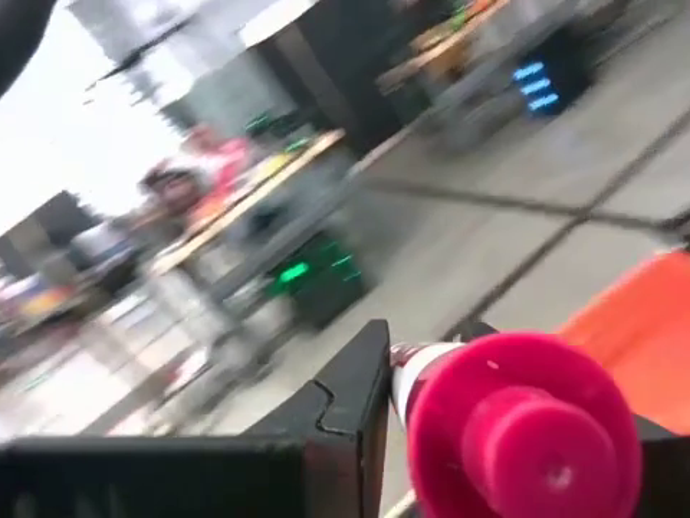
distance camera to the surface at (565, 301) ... 1.75 m.
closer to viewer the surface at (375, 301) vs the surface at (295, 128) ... The surface at (375, 301).
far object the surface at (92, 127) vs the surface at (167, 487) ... The surface at (92, 127).
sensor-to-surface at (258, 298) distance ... 3.12 m.
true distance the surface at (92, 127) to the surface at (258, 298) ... 1.53 m.
